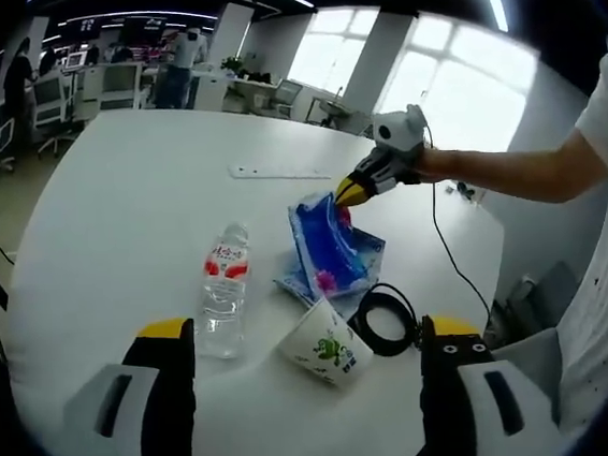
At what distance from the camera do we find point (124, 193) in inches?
11.98

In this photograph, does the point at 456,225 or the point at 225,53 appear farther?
the point at 225,53

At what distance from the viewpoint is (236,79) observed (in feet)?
8.499

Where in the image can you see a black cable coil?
[386, 320]

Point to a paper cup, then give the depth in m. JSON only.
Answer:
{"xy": [324, 343], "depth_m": 0.183}

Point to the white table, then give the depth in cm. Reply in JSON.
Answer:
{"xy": [152, 179], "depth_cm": 36.2}

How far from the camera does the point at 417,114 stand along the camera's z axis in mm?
274

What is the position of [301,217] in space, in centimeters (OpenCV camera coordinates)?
(-0.4, -1.4, 30.4)

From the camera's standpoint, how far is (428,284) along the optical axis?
0.393 m

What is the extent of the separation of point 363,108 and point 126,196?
10.140 feet

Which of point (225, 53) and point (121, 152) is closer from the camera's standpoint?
point (121, 152)

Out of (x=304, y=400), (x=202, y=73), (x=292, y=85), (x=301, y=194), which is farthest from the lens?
(x=292, y=85)

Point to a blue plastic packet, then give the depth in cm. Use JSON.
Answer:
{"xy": [329, 250], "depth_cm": 30.0}

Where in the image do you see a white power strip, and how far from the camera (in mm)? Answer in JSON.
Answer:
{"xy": [281, 172], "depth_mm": 559}

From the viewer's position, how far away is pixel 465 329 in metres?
0.077

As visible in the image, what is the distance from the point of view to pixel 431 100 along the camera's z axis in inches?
79.89

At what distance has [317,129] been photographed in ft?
3.734

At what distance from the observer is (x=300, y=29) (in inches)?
133.76

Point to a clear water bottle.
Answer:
(223, 288)

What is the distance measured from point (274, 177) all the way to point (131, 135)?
0.451 meters

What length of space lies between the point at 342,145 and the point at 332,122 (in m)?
2.205

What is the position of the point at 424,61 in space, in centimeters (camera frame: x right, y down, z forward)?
(148.2, -203.6, 191.9)

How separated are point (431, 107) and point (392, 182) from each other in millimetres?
2567
